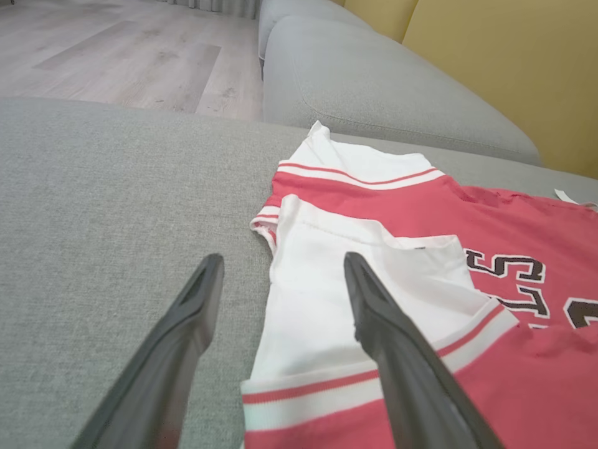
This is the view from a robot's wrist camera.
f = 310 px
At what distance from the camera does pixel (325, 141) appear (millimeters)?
296 mm

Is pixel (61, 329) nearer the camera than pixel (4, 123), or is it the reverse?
Pixel (61, 329)

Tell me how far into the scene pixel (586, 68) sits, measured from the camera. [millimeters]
643 mm

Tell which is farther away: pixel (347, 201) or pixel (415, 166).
Pixel (415, 166)

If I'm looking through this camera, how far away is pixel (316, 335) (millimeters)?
142 mm

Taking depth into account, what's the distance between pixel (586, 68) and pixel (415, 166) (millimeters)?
654 mm

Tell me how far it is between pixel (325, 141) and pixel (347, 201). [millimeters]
81 mm

